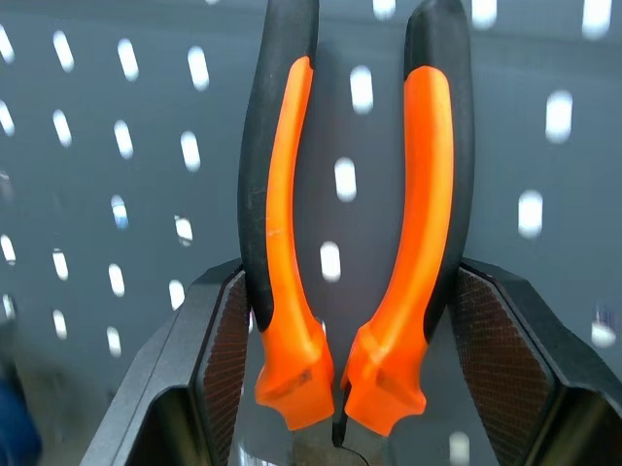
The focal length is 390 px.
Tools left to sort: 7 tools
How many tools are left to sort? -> There are 7 tools left to sort.
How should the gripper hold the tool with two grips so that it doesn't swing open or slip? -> Squeeze both grips evenly from the outside and keep steady pressure while lifting.
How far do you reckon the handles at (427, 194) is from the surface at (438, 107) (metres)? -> The distance is about 0.019 m.
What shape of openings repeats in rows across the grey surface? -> Slots
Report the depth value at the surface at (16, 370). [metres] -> Roughly 0.139 m.
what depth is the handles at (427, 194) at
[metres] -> Approximately 0.081 m.
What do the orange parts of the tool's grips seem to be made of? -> Plastic or rubber
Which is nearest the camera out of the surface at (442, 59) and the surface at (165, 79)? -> Going with the surface at (442, 59).
